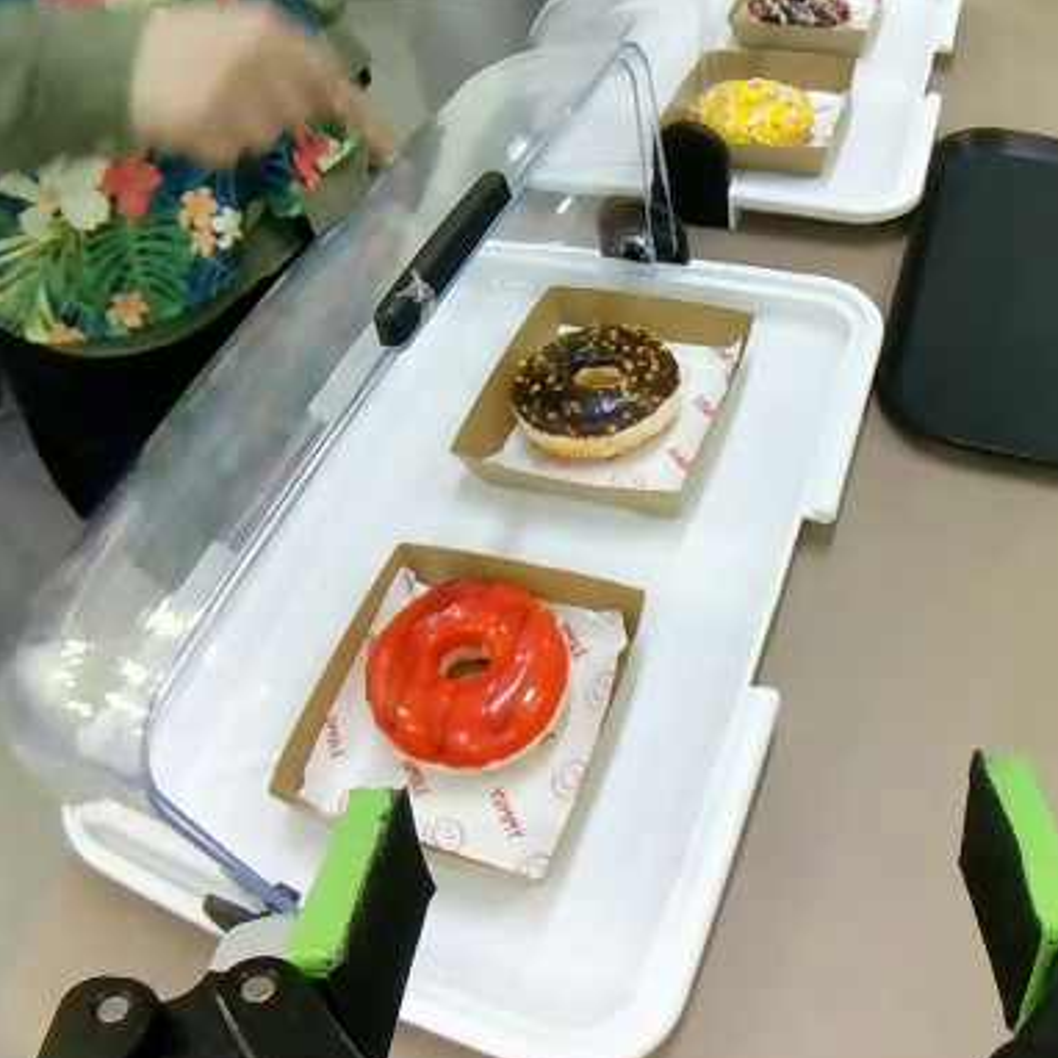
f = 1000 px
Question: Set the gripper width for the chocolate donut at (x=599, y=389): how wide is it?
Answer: 0.092 metres.

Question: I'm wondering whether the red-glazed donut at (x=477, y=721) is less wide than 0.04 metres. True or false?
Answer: False.

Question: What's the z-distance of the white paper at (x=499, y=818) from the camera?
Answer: 0.418 metres.

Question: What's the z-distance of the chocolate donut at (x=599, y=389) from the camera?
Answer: 0.545 metres.

